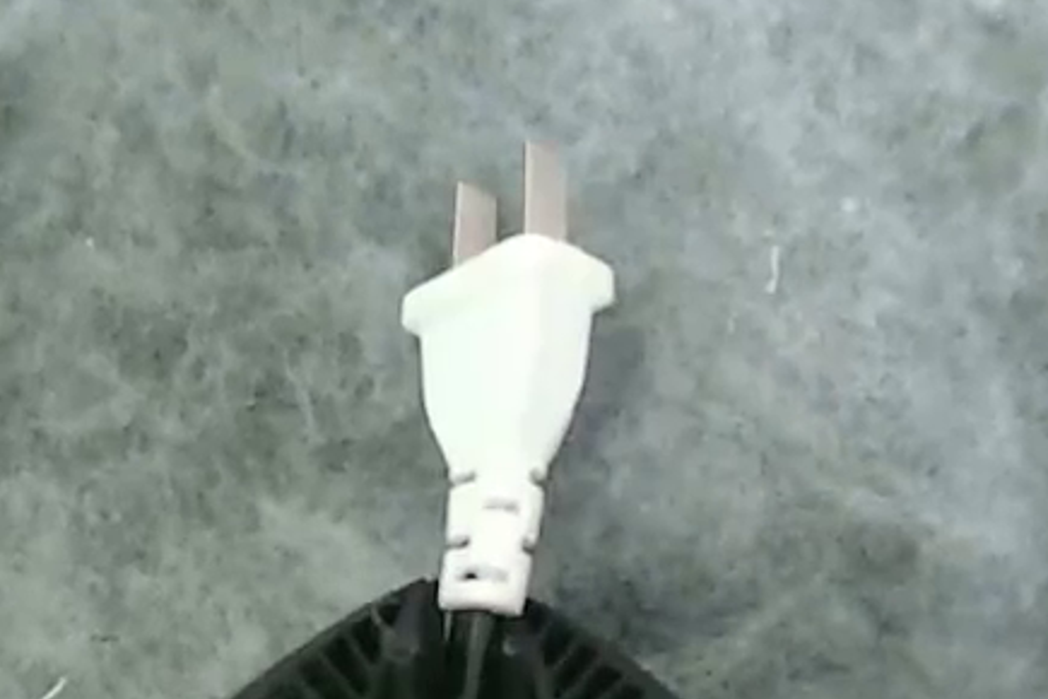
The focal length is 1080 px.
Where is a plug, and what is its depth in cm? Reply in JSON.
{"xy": [504, 353], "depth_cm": 11.9}
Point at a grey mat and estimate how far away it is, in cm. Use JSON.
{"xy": [960, 160], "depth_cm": 13.9}
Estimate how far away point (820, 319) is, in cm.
13.8
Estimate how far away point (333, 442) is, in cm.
13.6
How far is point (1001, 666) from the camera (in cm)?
13.6
